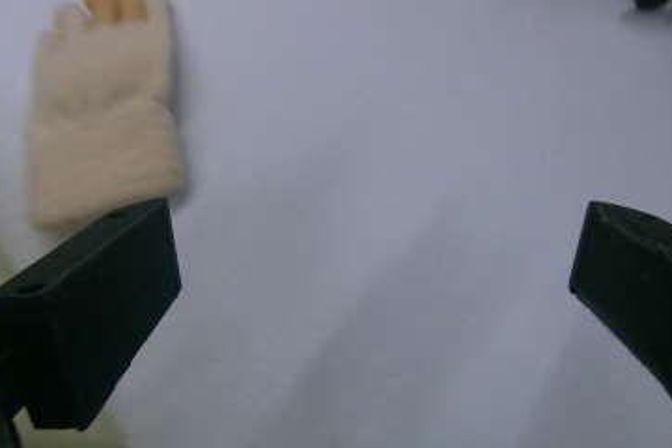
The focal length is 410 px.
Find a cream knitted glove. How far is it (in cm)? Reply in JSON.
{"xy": [101, 131], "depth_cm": 19.7}
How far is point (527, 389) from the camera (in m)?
0.144
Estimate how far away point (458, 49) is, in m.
0.231
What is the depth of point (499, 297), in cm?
16.2
